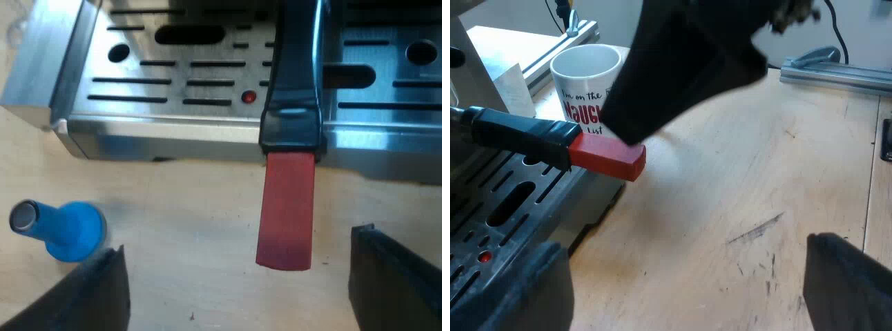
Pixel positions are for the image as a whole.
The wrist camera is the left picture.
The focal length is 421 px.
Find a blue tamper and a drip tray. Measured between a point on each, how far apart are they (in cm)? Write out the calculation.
Blue tamper: pixel (62, 228), depth ≈ 31.6 cm
Drip tray: pixel (172, 83), depth ≈ 31.5 cm
Difference in the image plane ≈ 13.6 cm
Depth difference = 31.6 - 31.5 = 0.1 cm
Straight-line distance = sqrt(difference in the image plane^2 + depth difference^2) = sqrt(13.6^2 + 0.1^2) = 13.6 cm
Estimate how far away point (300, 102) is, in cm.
17.2
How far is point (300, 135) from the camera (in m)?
0.169
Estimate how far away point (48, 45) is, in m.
0.365
